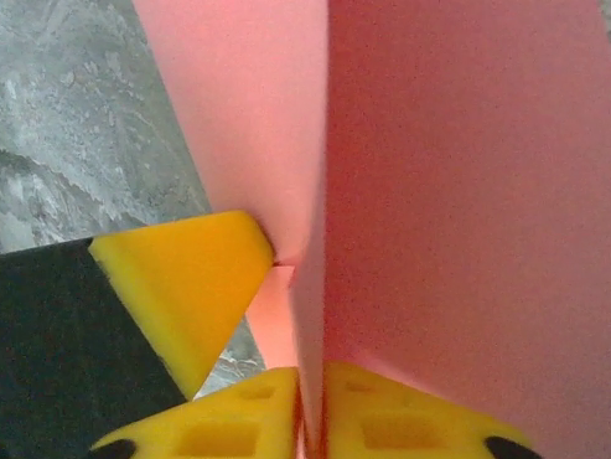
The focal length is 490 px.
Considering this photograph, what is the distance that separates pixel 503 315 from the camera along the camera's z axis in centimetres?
7.8

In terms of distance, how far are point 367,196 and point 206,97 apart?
5.2 cm

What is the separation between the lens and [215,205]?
131 millimetres

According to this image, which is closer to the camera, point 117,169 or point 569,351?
point 569,351

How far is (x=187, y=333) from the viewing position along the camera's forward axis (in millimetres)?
93

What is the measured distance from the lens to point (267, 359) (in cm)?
13.8

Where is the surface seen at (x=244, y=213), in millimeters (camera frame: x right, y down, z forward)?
(-14, -4, 115)

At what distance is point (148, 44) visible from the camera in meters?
0.128

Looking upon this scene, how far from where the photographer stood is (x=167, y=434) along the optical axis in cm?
6.8

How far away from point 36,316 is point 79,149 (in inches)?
4.90

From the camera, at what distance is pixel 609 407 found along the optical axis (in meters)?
0.071

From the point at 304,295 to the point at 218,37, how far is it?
6.2 centimetres

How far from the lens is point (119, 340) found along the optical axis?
0.290 ft

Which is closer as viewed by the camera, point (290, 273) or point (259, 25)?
point (259, 25)

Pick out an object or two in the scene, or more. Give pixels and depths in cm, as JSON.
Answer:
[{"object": "creased paper", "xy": [454, 154], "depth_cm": 7.4}]

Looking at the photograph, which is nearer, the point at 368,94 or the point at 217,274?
the point at 368,94

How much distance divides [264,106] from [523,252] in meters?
0.059

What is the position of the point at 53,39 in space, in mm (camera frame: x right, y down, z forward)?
(-94, -71, 175)
